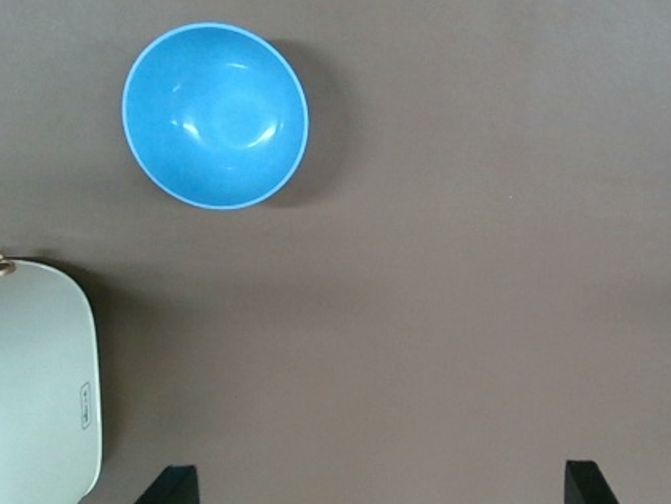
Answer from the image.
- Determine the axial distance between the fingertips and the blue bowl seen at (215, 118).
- 13.5 inches
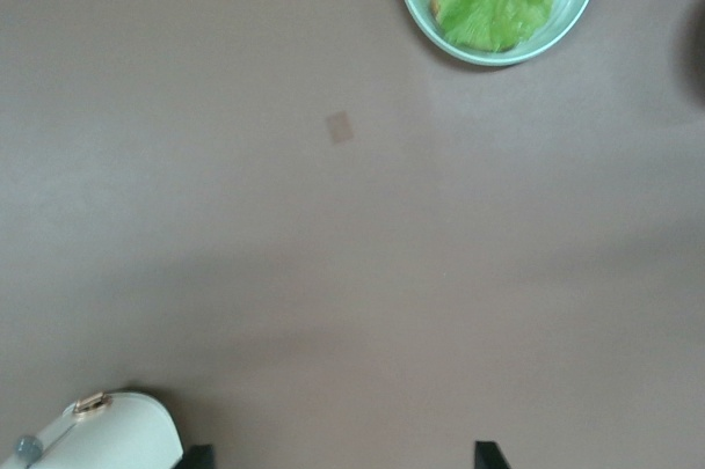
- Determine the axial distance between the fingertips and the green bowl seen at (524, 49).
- 12.4 inches
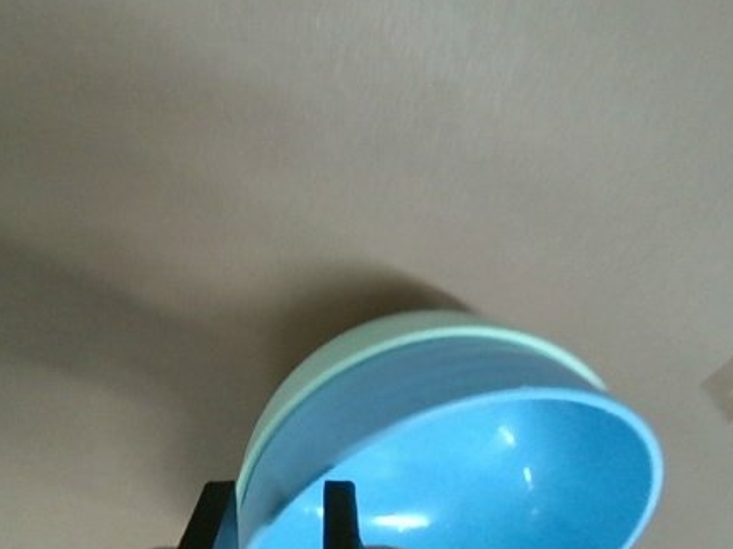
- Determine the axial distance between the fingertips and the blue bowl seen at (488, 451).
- 3.3 inches
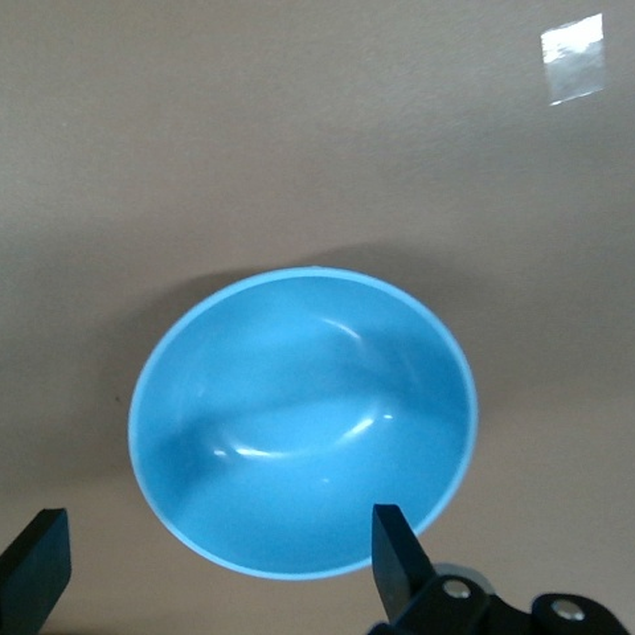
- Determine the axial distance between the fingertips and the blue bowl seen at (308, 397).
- 3.3 inches
